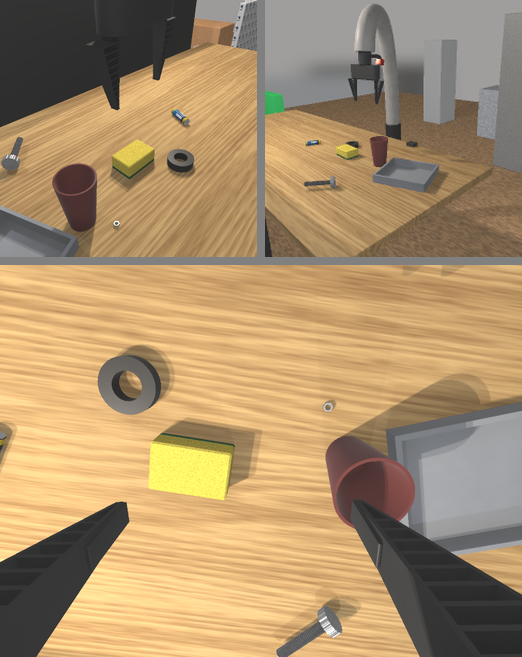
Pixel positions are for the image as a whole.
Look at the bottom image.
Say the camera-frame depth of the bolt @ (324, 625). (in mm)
439 millimeters
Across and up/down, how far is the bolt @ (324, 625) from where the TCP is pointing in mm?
right by 95 millimeters and down by 271 millimeters
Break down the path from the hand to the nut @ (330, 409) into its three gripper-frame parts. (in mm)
right by 89 millimeters, up by 11 millimeters and forward by 223 millimeters
